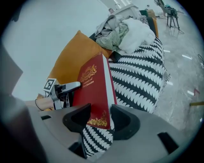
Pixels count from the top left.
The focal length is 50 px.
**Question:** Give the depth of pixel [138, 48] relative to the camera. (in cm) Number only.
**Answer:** 25.4

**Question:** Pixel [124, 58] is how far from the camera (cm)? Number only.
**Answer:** 30.9

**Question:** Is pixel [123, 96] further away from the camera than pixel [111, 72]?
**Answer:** No

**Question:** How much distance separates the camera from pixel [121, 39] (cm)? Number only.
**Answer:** 28.1

